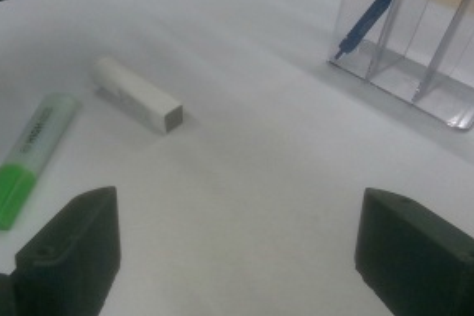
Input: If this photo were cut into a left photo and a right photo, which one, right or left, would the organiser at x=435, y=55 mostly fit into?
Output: right
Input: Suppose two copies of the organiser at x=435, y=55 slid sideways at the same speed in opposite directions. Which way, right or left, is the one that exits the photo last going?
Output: left
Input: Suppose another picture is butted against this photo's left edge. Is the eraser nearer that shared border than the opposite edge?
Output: yes
